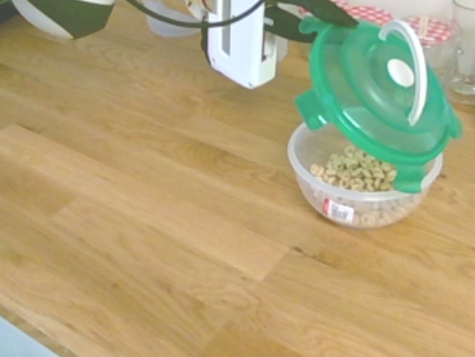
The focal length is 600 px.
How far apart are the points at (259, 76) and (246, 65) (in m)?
0.018
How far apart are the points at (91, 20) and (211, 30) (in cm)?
12.8
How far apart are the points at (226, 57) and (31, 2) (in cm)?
20.7
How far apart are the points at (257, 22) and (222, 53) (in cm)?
7.0
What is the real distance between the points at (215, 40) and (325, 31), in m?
0.145
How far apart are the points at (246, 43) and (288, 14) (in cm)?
6.4
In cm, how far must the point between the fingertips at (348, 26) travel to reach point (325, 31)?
2.3
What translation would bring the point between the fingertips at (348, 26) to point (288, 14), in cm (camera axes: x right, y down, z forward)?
-5.8, -1.5, 2.6
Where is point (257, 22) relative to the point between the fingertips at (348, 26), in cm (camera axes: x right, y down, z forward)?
-9.0, -0.9, 4.5
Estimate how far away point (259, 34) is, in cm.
63.7
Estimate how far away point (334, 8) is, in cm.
58.4
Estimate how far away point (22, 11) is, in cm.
59.5
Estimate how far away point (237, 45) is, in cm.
65.5
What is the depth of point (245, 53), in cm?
65.2
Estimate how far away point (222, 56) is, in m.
0.675
